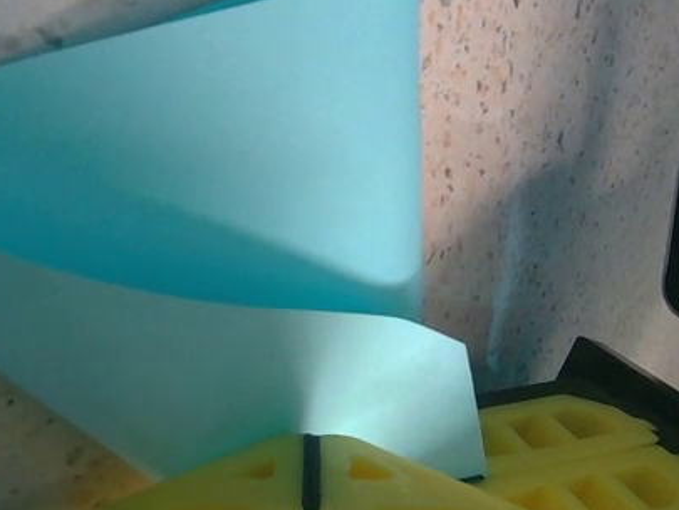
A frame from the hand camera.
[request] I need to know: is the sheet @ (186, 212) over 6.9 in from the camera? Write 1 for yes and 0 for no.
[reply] 0
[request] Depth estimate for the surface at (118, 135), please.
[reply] I'd say 0.065 m.
